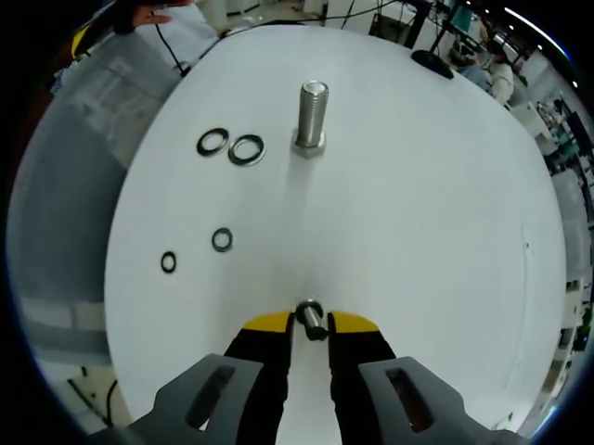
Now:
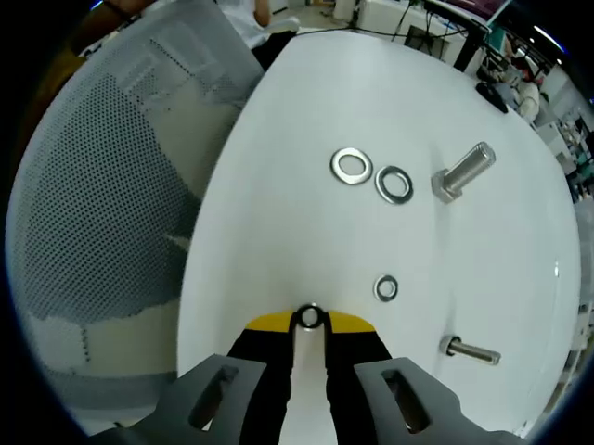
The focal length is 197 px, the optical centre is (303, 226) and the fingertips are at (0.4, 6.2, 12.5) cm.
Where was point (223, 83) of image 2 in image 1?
[146, 100]
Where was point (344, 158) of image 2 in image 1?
[208, 136]
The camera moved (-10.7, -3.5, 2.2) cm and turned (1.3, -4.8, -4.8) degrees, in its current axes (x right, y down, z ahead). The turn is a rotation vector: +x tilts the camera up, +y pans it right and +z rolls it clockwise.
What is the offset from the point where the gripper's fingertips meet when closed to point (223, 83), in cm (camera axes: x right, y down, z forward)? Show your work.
Same point in image 1: (146, 100)
Lens distortion: too large to triangulate
Estimated depth: about 17.5 cm
Right of the camera: about -9.6 cm
Down from the camera: about -17.1 cm
Offset = (right, down, depth) - fingertips = (-9.6, -17.1, 17.5) - (0.4, 6.2, 12.5) = (-10.0, -23.3, 5.0) cm
Would closing now pinch that exact spot? no
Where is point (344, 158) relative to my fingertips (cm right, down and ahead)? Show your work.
Same point in image 1: (208, 136)
Lens distortion: too large to triangulate
Estimated depth: about 15.5 cm
Right of the camera: about 3.4 cm
Down from the camera: about -5.6 cm
Offset = (right, down, depth) - fingertips = (3.4, -5.6, 15.5) - (0.4, 6.2, 12.5) = (3.0, -11.8, 3.0) cm
Would closing now pinch that exact spot? no
